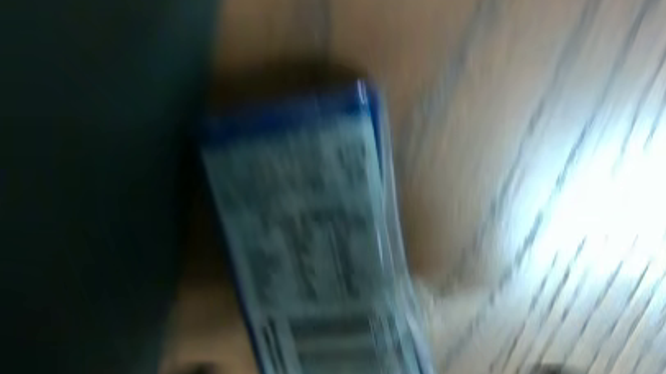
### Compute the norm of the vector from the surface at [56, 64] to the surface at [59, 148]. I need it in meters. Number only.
0.019

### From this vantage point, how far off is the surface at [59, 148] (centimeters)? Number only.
13.1

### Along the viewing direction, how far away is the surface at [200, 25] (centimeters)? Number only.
12.2

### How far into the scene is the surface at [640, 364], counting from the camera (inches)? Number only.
5.1

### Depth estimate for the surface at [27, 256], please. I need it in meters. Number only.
0.137

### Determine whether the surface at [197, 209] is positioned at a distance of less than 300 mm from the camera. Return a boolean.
True

